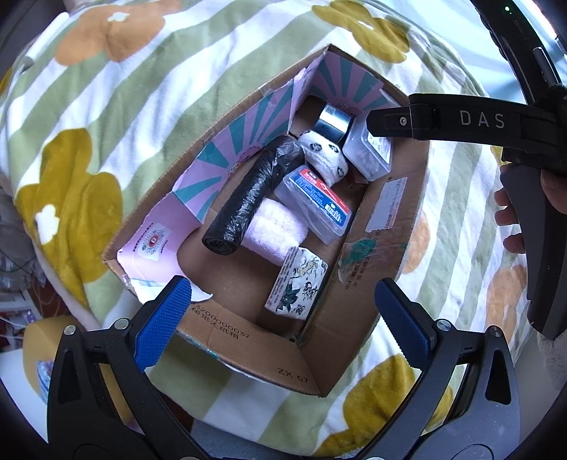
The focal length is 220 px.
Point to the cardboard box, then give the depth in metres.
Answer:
(386,226), 0.185 metres

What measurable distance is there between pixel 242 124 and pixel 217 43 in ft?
0.792

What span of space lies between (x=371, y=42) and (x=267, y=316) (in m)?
0.520

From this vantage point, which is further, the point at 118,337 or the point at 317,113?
the point at 317,113

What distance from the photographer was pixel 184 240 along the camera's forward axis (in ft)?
0.668

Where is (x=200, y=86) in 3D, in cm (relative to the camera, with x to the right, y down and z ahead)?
(-11.4, -18.0, 24.6)

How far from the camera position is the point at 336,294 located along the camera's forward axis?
0.615 ft

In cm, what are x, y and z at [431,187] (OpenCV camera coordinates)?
(25.4, -5.2, 31.2)

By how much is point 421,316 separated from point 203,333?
0.122 m

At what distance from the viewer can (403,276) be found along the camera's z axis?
0.266m

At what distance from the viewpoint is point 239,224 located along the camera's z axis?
6.48 inches

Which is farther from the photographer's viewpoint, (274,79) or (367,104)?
(367,104)

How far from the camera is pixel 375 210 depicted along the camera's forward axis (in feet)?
0.701

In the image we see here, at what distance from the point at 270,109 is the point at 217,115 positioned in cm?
9.2

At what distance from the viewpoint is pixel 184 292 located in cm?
9.8

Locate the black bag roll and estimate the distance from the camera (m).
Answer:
(247, 202), 0.177 m

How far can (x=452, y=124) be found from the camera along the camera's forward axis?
73mm

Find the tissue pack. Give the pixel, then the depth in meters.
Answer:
(298, 283), 0.182 meters

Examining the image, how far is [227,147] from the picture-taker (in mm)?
174
